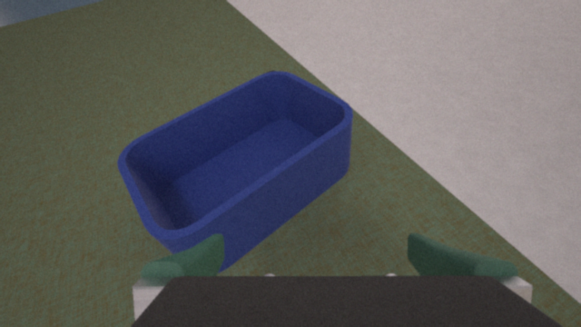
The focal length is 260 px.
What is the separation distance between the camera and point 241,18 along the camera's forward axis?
0.61 meters

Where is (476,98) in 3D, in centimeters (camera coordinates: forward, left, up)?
(148.0, -106.1, 37.1)

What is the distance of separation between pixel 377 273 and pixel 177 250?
0.486 ft

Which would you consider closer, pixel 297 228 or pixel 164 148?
pixel 297 228

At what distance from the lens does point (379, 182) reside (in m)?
0.26

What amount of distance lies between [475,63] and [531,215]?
45.92 inches

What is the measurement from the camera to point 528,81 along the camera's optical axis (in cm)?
152.4

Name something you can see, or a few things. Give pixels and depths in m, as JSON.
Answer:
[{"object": "bin", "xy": [236, 157], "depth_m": 0.298}]

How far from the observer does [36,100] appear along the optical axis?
18.19 inches

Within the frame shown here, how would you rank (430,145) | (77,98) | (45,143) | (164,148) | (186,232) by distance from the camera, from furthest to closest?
(430,145), (77,98), (45,143), (164,148), (186,232)

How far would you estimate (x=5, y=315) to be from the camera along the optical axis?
0.21 meters

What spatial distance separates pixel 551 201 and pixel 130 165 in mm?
1421

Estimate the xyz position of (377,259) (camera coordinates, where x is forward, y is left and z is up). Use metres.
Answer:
(0.206, -0.069, -0.076)

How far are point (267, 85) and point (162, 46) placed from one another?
1.296ft

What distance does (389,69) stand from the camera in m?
1.79

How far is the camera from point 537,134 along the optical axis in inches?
49.20

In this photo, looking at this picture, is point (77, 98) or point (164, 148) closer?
point (164, 148)

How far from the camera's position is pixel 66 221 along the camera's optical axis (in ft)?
0.89
